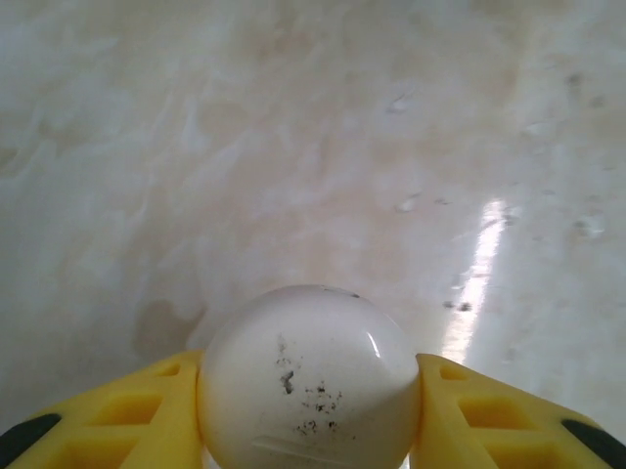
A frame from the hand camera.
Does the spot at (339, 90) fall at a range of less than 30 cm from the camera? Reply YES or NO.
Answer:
YES
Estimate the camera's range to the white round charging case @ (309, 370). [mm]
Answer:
74 mm
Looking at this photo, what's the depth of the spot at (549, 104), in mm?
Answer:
204 mm
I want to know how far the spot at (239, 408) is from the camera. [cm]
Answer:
7.5 cm
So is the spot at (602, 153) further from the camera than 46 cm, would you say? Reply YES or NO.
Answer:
NO
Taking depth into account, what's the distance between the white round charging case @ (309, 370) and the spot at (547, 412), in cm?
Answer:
4.1 cm
